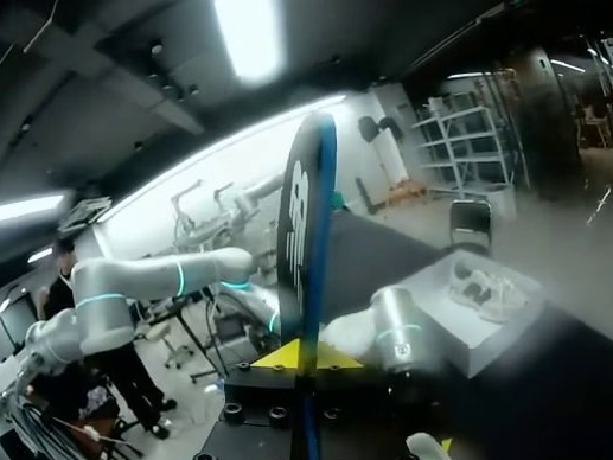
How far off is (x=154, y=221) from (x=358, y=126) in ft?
14.99

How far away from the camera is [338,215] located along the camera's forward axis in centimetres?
260.8

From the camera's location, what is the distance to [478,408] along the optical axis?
1.020 feet

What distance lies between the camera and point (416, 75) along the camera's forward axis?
4.17 m

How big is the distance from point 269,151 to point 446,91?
371.8 cm

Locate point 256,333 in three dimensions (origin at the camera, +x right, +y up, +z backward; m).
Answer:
(-0.443, -0.905, -2.042)

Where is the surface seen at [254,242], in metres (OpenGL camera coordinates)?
(-0.948, -0.219, -4.486)

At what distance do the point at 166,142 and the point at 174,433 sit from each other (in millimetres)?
4879

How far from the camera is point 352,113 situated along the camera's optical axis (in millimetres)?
4592

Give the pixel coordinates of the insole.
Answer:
(301, 224)

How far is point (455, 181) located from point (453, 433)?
190.57 inches

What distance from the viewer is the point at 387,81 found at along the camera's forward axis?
4461 mm

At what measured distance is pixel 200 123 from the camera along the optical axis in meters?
4.02

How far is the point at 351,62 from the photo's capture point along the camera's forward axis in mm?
4307

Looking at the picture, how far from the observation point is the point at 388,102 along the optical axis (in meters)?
4.52

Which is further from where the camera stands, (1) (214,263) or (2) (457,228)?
(2) (457,228)

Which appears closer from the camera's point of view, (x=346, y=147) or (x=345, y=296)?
(x=345, y=296)

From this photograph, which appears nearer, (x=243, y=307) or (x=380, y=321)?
(x=380, y=321)
